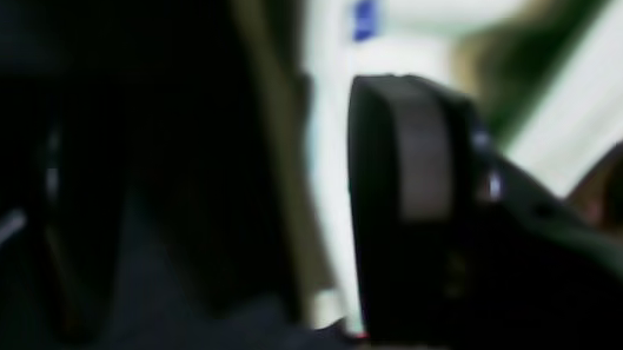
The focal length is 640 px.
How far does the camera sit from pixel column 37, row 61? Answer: 4.7in
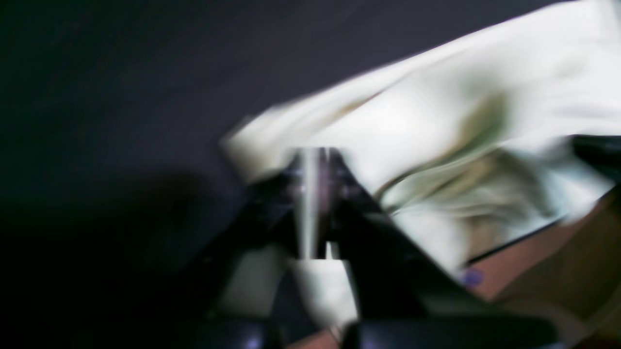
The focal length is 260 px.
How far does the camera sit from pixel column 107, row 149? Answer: 6.8in
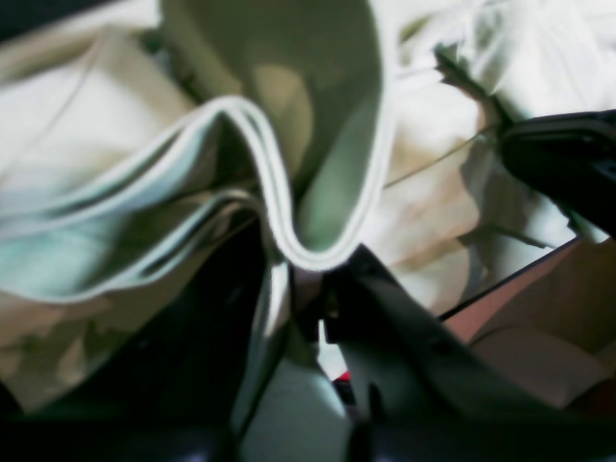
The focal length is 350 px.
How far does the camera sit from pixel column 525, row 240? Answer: 8.5in
